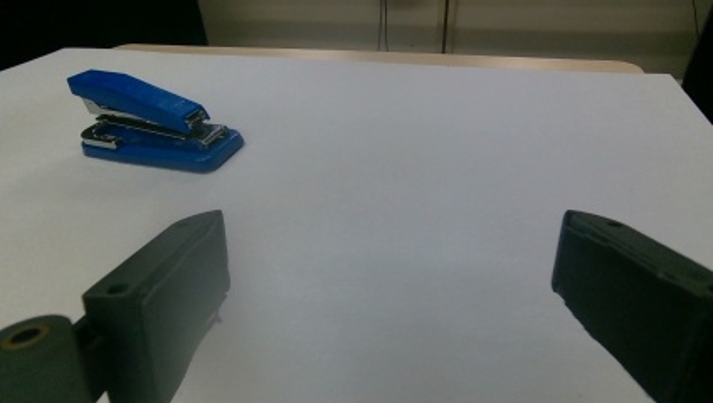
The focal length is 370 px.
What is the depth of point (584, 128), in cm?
27.0
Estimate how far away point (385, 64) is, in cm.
40.6
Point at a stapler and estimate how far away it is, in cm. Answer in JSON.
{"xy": [152, 130], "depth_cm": 27.4}
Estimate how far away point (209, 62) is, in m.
0.459
